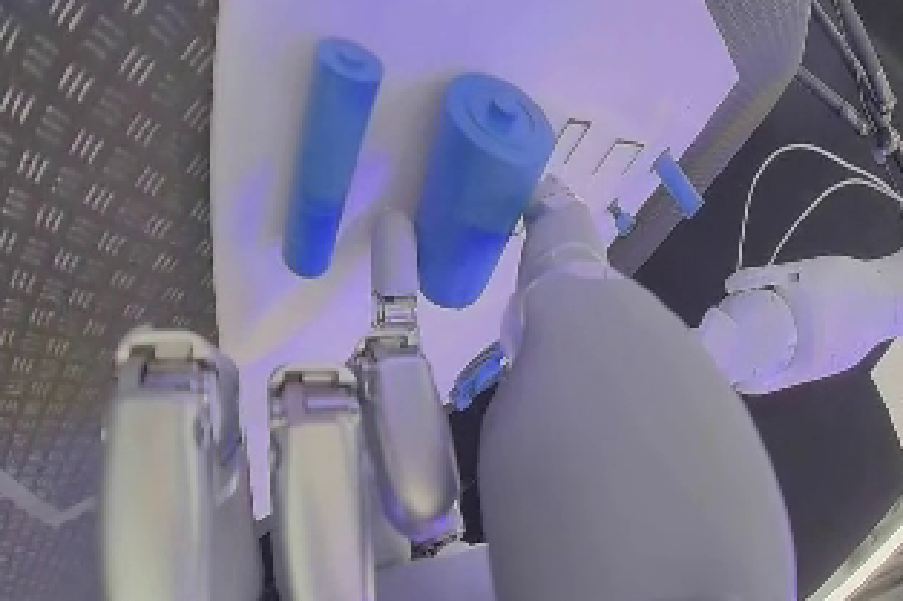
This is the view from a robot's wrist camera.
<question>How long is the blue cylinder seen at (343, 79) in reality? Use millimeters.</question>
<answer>51</answer>
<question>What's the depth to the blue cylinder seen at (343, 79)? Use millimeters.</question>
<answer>68</answer>
